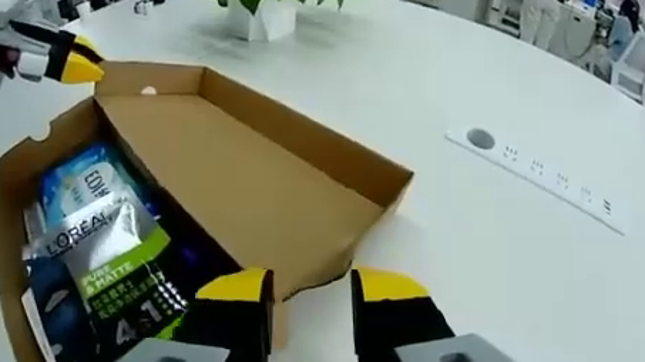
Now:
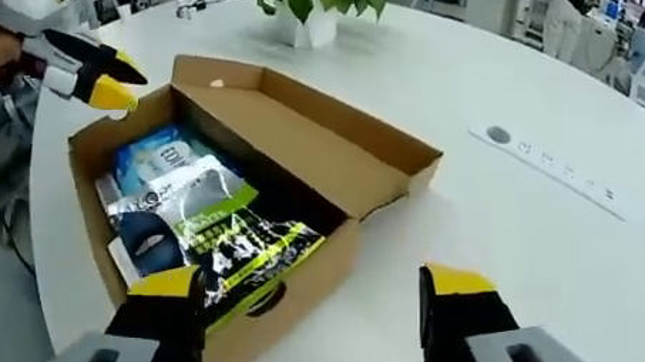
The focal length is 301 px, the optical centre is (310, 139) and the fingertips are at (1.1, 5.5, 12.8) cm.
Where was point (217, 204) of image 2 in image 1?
[125, 253]
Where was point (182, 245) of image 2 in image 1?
[86, 307]
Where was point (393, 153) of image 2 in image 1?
[353, 172]
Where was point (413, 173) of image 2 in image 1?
[380, 203]
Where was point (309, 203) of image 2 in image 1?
[221, 259]
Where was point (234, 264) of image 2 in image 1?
[138, 336]
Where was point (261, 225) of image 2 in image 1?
[169, 286]
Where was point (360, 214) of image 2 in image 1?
[284, 295]
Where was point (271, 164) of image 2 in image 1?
[177, 206]
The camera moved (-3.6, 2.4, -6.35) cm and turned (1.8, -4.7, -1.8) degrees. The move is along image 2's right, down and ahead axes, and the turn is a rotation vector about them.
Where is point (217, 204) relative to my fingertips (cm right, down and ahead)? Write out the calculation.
Match in image 1: (125, 253)
Lens distortion: too large to triangulate
Depth by eye: about 23.2 cm
Right of the camera: about -7.6 cm
Down from the camera: about 5.3 cm
From the fingertips = (right, down, depth) - fingertips = (-7.6, 5.3, 23.2) - (1.1, 5.5, 12.8) = (-8.7, -0.2, 10.4) cm
Between the fingers? no
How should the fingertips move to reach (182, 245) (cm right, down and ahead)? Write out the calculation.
Match in image 1: (86, 307)
Lens distortion: too large to triangulate
Depth by eye: about 19.3 cm
Right of the camera: about -9.2 cm
Down from the camera: about 7.7 cm
From the fingertips = (right, down, depth) - fingertips = (-9.2, 7.7, 19.3) - (1.1, 5.5, 12.8) = (-10.3, 2.2, 6.5) cm
Between the fingers? no
